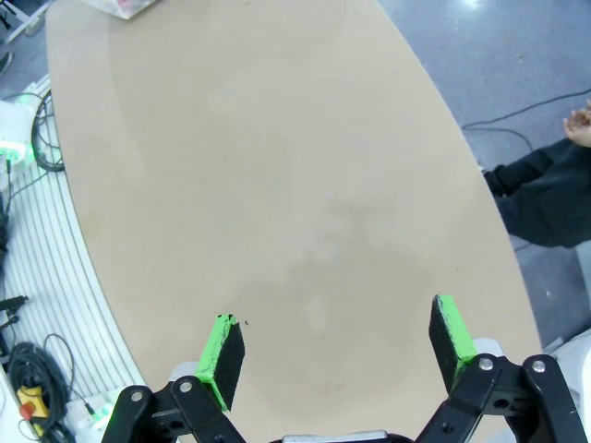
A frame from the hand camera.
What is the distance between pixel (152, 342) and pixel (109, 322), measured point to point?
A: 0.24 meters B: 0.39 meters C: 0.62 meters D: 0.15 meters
A
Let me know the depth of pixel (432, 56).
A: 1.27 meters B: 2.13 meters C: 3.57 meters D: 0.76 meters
A
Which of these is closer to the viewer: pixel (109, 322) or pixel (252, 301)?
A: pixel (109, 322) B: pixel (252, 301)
B
